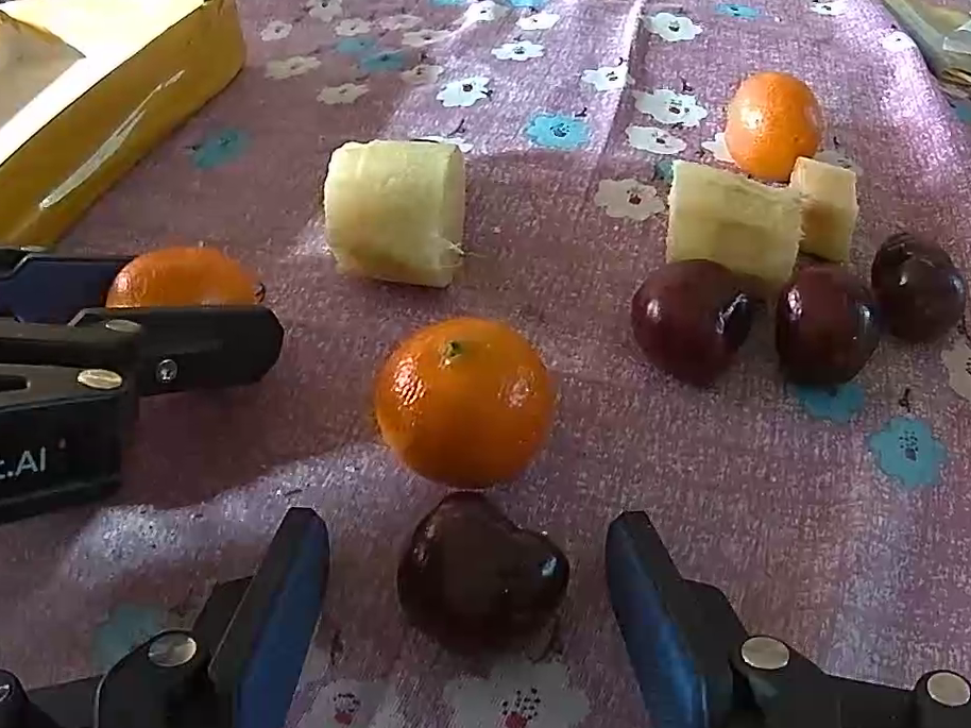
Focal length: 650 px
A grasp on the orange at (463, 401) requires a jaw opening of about 3.5 centimeters.
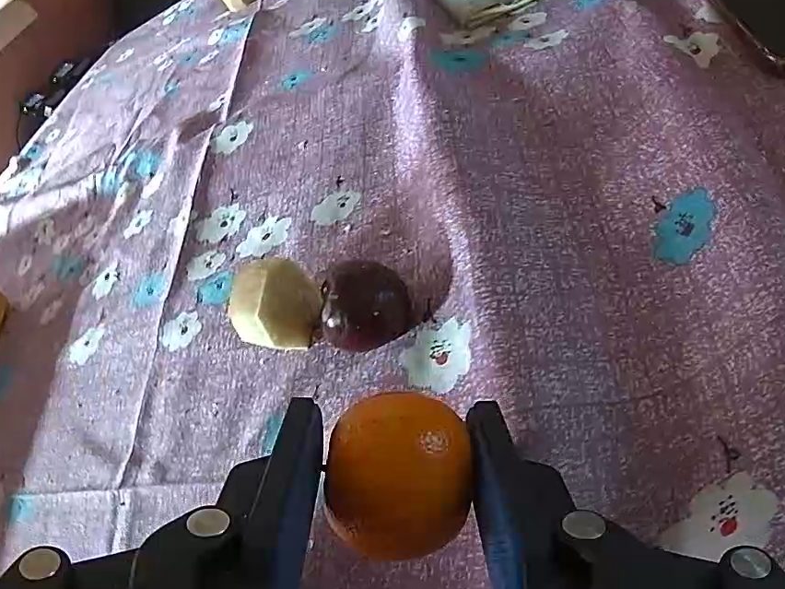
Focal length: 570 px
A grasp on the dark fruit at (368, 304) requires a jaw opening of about 2.6 centimeters.
